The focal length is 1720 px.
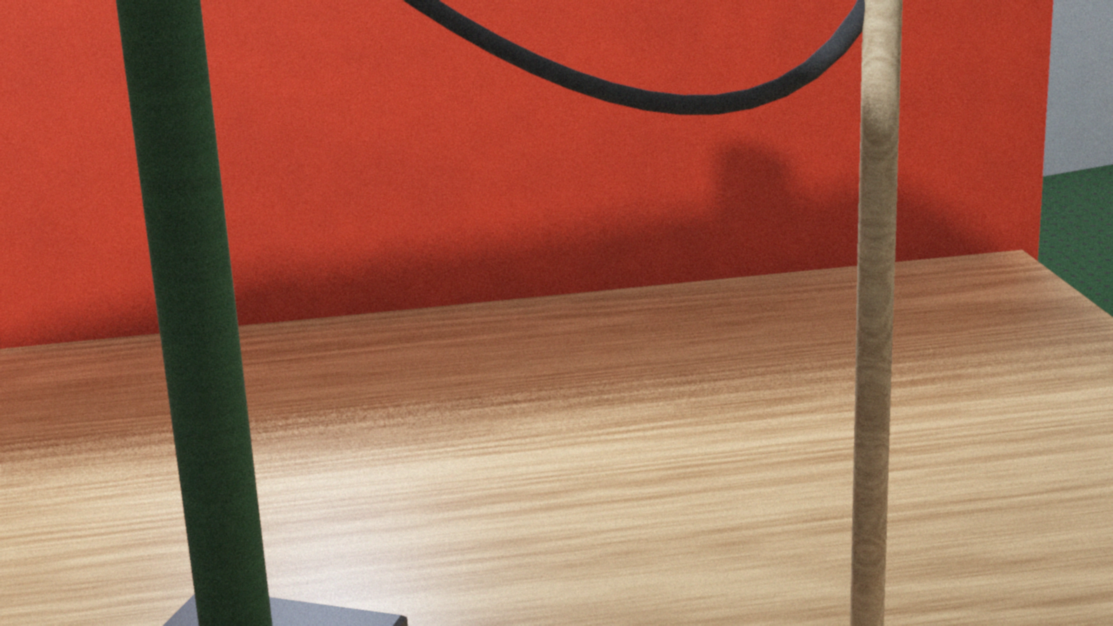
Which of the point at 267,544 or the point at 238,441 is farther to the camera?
the point at 267,544

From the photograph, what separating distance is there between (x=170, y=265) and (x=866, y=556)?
276 millimetres

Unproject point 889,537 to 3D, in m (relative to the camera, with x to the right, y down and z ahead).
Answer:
(0.161, 0.109, 0.832)

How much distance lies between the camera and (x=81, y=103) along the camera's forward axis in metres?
1.07

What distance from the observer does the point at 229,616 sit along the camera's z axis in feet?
2.28

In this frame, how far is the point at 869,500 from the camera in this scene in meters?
0.60

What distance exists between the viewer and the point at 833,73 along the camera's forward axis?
1148 mm

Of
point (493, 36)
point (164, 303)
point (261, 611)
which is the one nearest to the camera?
point (493, 36)

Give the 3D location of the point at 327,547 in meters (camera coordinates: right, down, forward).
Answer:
(-0.113, 0.115, 0.847)

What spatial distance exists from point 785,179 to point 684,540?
397mm

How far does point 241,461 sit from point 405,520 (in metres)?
0.20

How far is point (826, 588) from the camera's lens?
790 mm

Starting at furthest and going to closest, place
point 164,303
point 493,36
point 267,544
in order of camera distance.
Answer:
point 267,544 → point 164,303 → point 493,36

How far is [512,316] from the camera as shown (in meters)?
1.13

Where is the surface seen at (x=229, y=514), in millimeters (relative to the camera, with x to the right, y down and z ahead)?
(-129, 80, 680)

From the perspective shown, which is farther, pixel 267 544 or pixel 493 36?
pixel 267 544

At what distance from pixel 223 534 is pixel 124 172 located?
0.47 metres

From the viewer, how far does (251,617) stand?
27.54 inches

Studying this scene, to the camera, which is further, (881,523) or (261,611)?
(261,611)

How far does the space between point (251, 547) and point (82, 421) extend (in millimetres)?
350

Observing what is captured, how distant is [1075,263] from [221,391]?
3.07m

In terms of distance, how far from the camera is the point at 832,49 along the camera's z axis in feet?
1.80

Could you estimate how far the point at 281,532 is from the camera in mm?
864
